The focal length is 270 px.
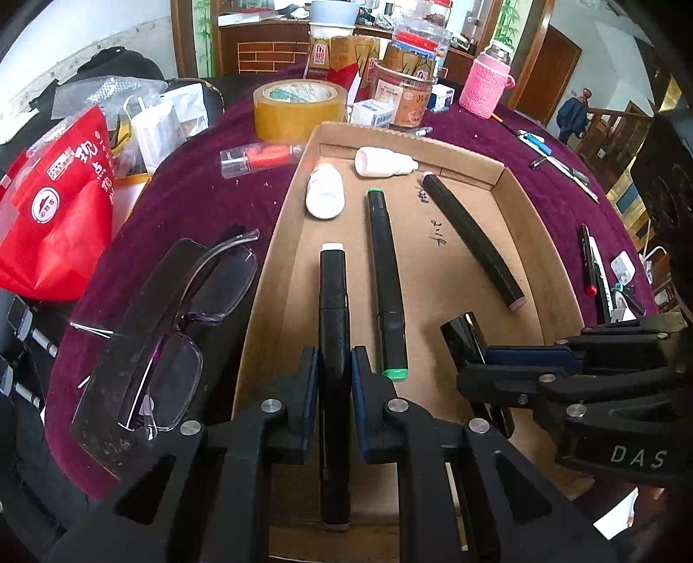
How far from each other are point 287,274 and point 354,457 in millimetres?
110

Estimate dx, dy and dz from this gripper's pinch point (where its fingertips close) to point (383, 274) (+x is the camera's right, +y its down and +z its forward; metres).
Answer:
(0.030, -0.040, 0.026)

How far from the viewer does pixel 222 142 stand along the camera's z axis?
0.784 feet

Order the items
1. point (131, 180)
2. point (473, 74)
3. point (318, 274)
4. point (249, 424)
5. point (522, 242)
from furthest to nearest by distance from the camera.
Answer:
point (131, 180) > point (473, 74) > point (522, 242) > point (318, 274) > point (249, 424)

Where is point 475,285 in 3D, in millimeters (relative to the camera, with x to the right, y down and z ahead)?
(104, 1, 176)

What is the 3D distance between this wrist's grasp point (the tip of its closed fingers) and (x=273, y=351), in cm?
3.2

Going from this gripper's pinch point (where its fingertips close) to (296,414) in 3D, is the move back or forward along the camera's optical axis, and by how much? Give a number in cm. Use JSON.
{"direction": "back", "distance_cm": 5.4}

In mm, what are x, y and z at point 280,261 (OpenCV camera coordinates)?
(-29, -13, 146)

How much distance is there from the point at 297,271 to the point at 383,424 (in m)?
0.116

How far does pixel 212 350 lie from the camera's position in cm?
13.2

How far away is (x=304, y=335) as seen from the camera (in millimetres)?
148

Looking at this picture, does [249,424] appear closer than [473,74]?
Yes

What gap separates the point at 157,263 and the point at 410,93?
0.323m

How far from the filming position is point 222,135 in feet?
0.804

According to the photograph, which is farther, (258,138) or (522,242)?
(258,138)

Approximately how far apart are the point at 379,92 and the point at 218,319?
31.5 centimetres

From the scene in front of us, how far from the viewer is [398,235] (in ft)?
0.634

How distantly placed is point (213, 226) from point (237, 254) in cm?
5.0

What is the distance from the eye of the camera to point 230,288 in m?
0.150

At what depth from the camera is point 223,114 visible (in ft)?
0.910

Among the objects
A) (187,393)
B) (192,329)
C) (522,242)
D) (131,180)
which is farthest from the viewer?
(131,180)

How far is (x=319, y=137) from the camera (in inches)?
8.76

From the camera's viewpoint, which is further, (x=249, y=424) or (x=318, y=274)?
(x=318, y=274)

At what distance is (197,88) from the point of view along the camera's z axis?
69.0cm

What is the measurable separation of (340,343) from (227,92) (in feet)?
3.887

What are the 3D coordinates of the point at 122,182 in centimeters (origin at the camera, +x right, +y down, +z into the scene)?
(-66.1, -31.8, 60.1)

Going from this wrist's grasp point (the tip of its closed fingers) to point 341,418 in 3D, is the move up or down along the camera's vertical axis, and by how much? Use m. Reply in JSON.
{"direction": "down", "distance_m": 0.021}
